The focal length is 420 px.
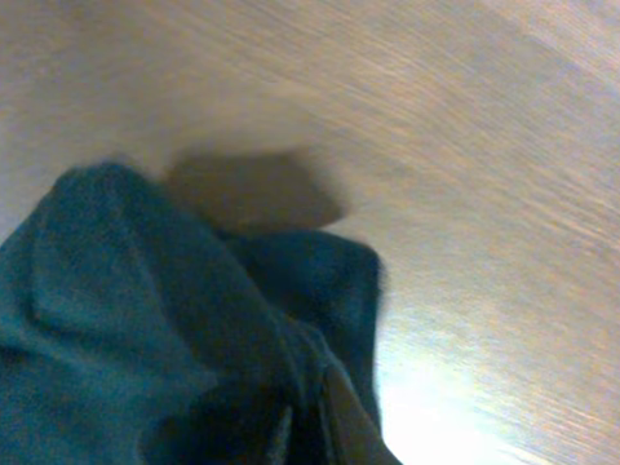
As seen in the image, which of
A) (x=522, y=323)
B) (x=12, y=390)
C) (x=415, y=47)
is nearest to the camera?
(x=12, y=390)

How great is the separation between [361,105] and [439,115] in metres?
0.049

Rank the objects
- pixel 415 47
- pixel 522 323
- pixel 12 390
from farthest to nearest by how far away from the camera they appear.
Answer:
1. pixel 522 323
2. pixel 415 47
3. pixel 12 390

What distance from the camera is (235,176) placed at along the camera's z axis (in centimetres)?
21.8

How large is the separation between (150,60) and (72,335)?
0.135 metres

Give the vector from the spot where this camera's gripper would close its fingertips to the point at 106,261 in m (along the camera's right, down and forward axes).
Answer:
(-0.089, -0.022, 0.090)

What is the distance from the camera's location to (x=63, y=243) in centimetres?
19.1

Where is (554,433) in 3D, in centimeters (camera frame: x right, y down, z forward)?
(16.2, 13.3, 27.7)

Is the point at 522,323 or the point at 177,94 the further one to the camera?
the point at 522,323

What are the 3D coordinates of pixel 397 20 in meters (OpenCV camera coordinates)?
(0.049, -0.120, 0.236)

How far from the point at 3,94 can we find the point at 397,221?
0.207 metres

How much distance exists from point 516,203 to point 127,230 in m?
0.223

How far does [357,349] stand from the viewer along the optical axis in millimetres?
231

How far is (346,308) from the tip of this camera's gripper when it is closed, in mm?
136

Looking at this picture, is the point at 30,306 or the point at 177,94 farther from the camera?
the point at 177,94

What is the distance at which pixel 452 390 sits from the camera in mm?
256

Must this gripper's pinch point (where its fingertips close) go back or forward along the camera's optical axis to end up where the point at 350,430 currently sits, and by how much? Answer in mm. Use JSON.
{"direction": "back", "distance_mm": 33}

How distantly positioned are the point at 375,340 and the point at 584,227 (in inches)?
6.31

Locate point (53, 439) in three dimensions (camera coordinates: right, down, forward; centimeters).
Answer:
(-11.4, 9.2, 18.3)

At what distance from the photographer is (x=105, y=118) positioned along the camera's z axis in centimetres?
20.1

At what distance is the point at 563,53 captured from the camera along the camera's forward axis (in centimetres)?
26.4

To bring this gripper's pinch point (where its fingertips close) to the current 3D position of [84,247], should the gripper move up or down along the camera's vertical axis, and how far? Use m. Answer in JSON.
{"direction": "up", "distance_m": 0.028}

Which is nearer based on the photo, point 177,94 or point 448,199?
point 177,94

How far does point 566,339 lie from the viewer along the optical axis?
0.902ft

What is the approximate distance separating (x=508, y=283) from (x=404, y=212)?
0.275 ft

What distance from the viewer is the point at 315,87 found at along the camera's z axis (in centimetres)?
22.6

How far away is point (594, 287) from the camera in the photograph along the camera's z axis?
0.914ft
